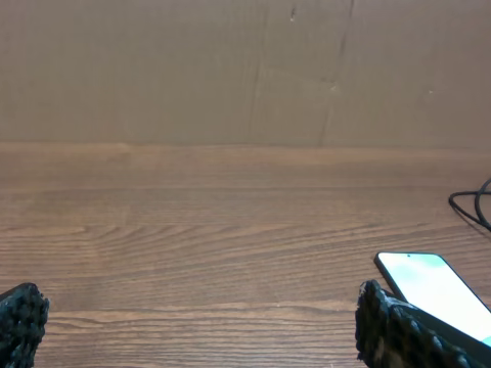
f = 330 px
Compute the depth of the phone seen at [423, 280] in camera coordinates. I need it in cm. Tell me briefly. The camera depth at the phone seen at [423, 280] is 33.7cm.
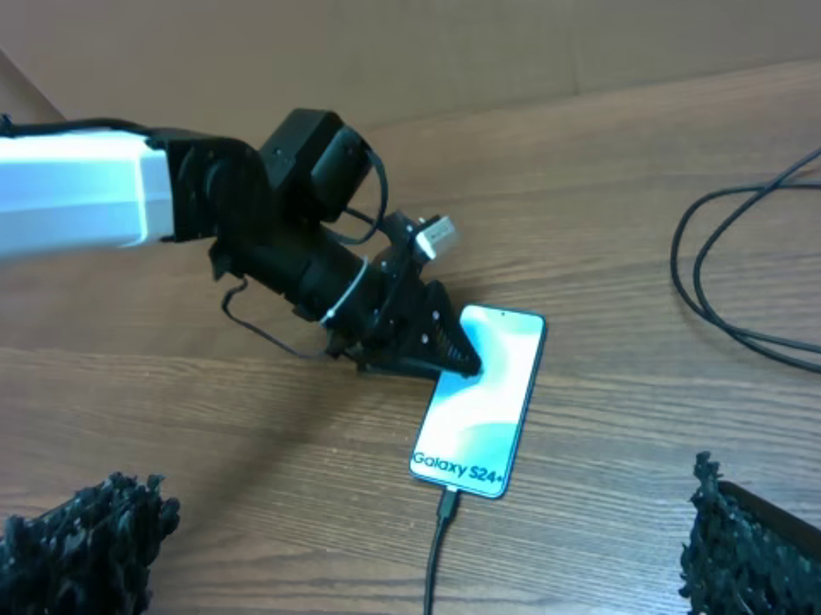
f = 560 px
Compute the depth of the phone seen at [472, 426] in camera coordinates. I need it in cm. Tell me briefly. The camera depth at the phone seen at [472, 426] is 43.5cm.
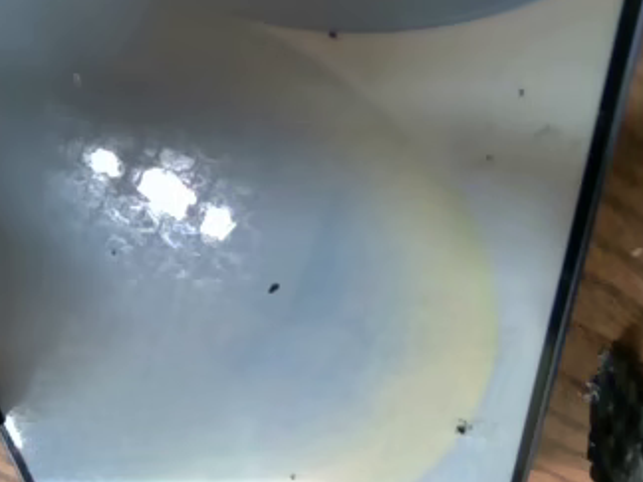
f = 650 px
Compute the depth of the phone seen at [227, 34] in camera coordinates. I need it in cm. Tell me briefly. The camera depth at the phone seen at [227, 34] is 6.6cm.
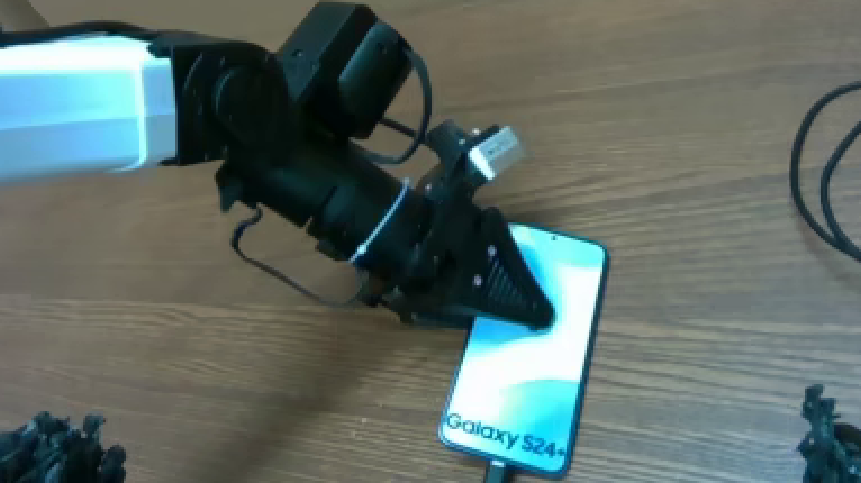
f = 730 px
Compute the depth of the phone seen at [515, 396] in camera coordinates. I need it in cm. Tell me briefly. The camera depth at the phone seen at [515, 396] is 43.6cm.
